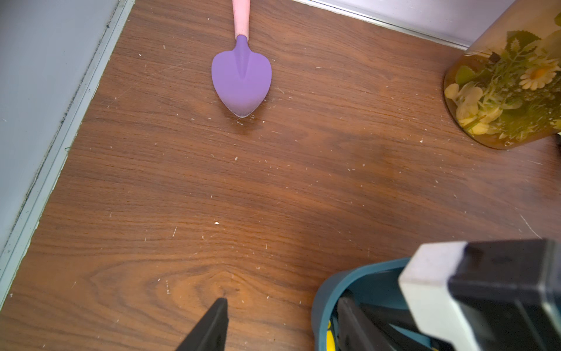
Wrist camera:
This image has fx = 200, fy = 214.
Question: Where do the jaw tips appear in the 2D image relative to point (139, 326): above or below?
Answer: The jaw tips appear above point (139, 326) in the 2D image.

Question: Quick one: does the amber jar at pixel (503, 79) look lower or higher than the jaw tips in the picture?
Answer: In the picture, the amber jar at pixel (503, 79) appears higher than the jaw tips.

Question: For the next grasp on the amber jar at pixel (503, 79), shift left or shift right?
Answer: That's right.

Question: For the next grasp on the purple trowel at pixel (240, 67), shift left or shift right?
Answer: That's left.

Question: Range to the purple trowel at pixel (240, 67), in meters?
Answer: Approximately 0.246 meters.

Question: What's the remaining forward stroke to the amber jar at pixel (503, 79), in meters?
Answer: Approximately 0.193 meters.

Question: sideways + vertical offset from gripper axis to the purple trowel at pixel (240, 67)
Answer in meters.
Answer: Move 0.050 meters left and 0.104 meters up.

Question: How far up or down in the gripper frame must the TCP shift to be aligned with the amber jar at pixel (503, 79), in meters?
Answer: That's 0.092 meters up, gripper frame.

